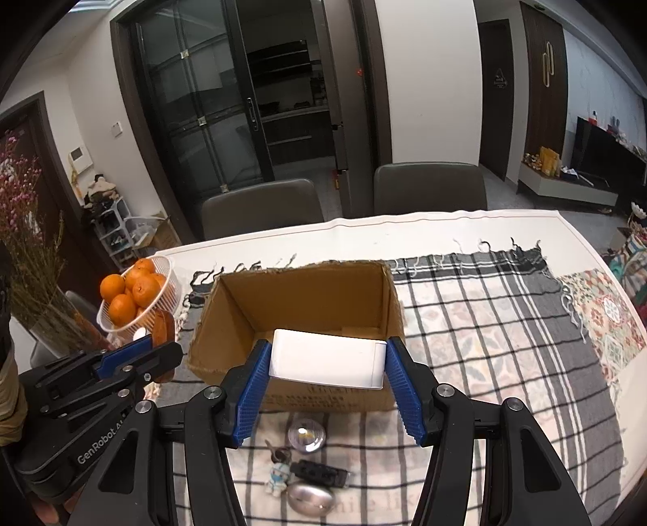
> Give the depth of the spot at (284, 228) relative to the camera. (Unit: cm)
67.6 cm
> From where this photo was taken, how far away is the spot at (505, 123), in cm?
190.4 cm
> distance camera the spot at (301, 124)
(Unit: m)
2.810 m
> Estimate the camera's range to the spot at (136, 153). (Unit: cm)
114.0 cm
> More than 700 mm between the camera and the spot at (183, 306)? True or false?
false
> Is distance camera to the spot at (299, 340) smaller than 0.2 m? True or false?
true
